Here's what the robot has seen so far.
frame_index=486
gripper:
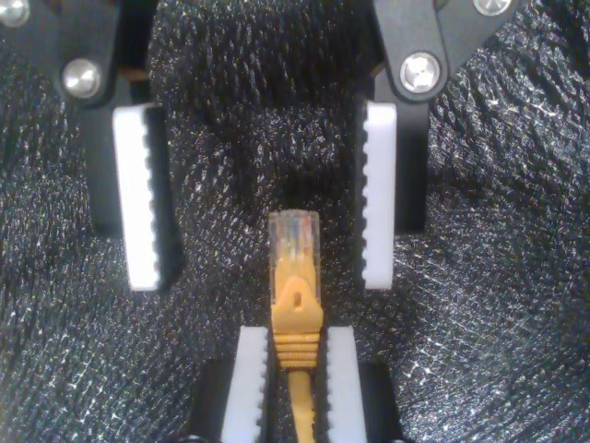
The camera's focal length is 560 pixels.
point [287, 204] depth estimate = 39 centimetres.
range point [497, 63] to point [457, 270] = 14 centimetres.
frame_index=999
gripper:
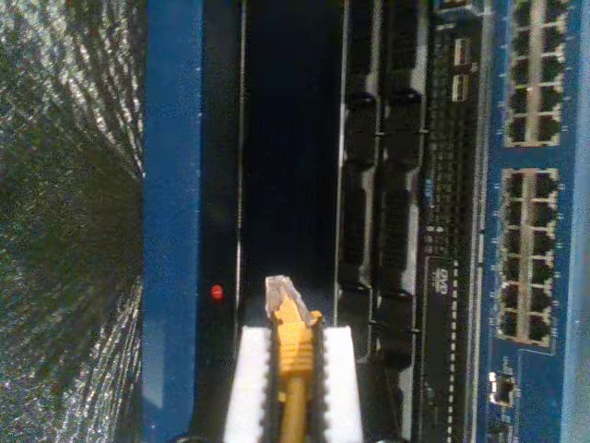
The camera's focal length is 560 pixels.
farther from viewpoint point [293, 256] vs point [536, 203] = Point [293, 256].
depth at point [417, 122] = 31 centimetres.
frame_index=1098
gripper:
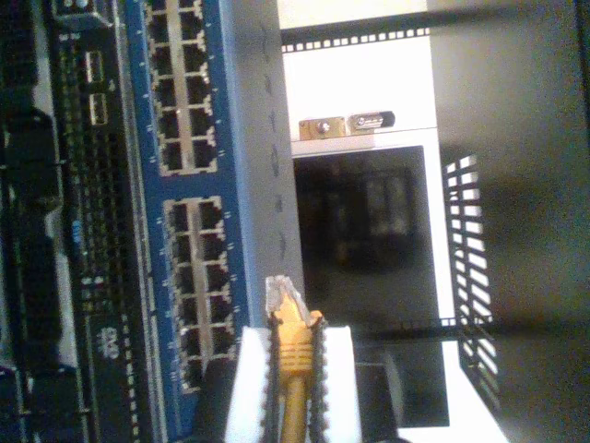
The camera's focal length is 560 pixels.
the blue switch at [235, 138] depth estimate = 25 centimetres.
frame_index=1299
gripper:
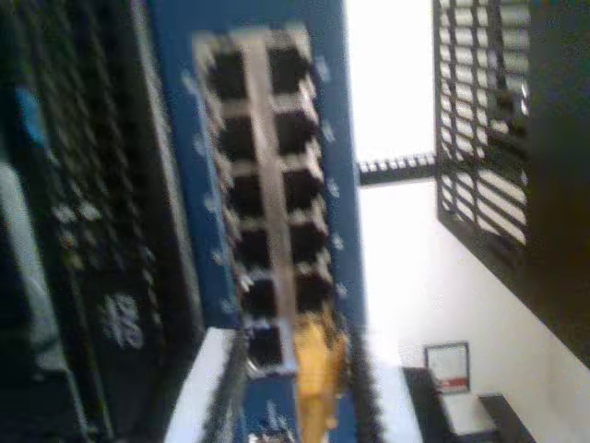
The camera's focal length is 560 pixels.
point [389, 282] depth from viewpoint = 369 centimetres.
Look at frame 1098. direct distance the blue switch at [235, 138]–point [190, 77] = 3 centimetres.
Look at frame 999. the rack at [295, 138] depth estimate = 34 centimetres.
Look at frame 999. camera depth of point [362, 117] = 32 centimetres.
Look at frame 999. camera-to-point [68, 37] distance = 30 centimetres.
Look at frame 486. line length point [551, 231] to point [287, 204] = 18 centimetres.
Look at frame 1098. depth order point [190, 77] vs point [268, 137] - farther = Point [268, 137].
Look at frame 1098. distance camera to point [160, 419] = 25 centimetres.
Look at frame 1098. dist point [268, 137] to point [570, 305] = 19 centimetres.
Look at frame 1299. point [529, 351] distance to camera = 393 centimetres.
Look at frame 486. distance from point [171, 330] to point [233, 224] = 9 centimetres.
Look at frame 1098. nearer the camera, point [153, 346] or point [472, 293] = Point [153, 346].
